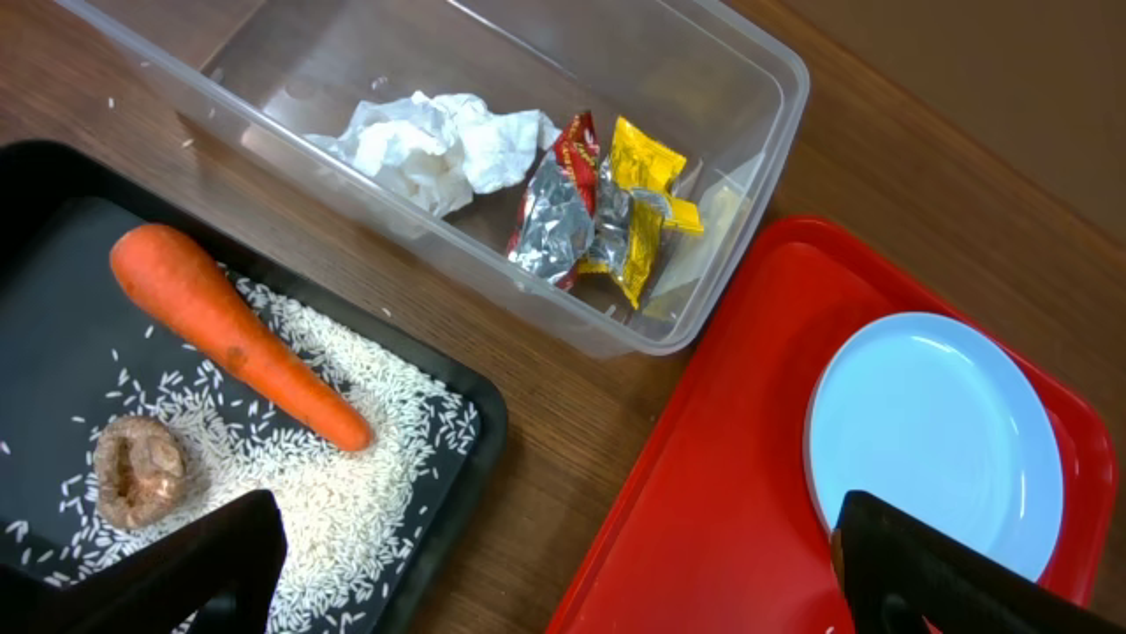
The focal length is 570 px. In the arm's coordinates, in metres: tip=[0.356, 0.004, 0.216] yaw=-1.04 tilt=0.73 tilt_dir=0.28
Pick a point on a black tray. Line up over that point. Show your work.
Black tray: at (76, 205)
Going straight down, the gripper lands at: (471, 479)
Gap right in the image ≈ -0.211 m
Gap up in the image ≈ 0.135 m
Image right, in the arm's axes = (cos(yaw), sin(yaw)) = (cos(-1.04), sin(-1.04)) = (0.506, -0.862)
Image up, in the arm's axes = (-sin(yaw), cos(yaw)) = (0.862, 0.506)
Move = gap right * image right + gap up * image up = -0.211 * (0.506, -0.862) + 0.135 * (0.862, 0.506) = (0.010, 0.250) m
Target = tip + move = (0.356, 0.004) + (0.010, 0.250) = (0.366, 0.254) m
Distance to move = sqrt(0.010^2 + 0.250^2) = 0.250 m
Lined up already (within 0.02 m)? 0.250 >= 0.02, so no
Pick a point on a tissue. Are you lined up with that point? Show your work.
Tissue: at (444, 150)
Going straight down, the gripper lands at: (471, 479)
Gap right in the image ≈ -0.025 m
Gap up in the image ≈ 0.161 m
Image right, in the arm's axes = (cos(yaw), sin(yaw)) = (cos(-1.04), sin(-1.04)) = (0.506, -0.862)
Image up, in the arm's axes = (-sin(yaw), cos(yaw)) = (0.862, 0.506)
Move = gap right * image right + gap up * image up = -0.025 * (0.506, -0.862) + 0.161 * (0.862, 0.506) = (0.126, 0.103) m
Target = tip + move = (0.356, 0.004) + (0.126, 0.103) = (0.482, 0.107) m
Distance to move = sqrt(0.126^2 + 0.103^2) = 0.163 m
Lined up (within 0.02 m)? 0.163 >= 0.02, so no
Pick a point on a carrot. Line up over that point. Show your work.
Carrot: at (173, 282)
Going straight down, the gripper lands at: (471, 479)
Gap right in the image ≈ -0.144 m
Gap up in the image ≈ 0.088 m
Image right, in the arm's axes = (cos(yaw), sin(yaw)) = (cos(-1.04), sin(-1.04)) = (0.506, -0.862)
Image up, in the arm's axes = (-sin(yaw), cos(yaw)) = (0.862, 0.506)
Move = gap right * image right + gap up * image up = -0.144 * (0.506, -0.862) + 0.088 * (0.862, 0.506) = (0.003, 0.169) m
Target = tip + move = (0.356, 0.004) + (0.003, 0.169) = (0.359, 0.173) m
Distance to move = sqrt(0.003^2 + 0.169^2) = 0.169 m
Lined up already (within 0.02 m)? 0.169 >= 0.02, so no
